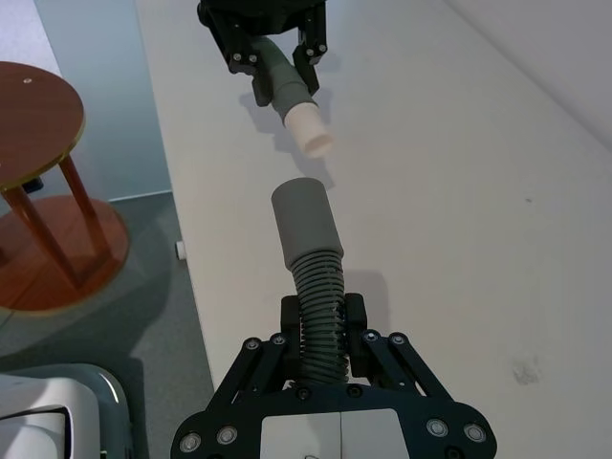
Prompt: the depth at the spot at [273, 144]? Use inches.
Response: 13.8in

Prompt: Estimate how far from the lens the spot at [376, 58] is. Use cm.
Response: 45.7cm

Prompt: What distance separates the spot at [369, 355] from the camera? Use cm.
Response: 14.3cm

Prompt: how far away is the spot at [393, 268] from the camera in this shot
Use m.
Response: 0.289m

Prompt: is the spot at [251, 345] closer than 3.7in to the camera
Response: no

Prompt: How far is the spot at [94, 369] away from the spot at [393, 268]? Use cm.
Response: 76.2cm

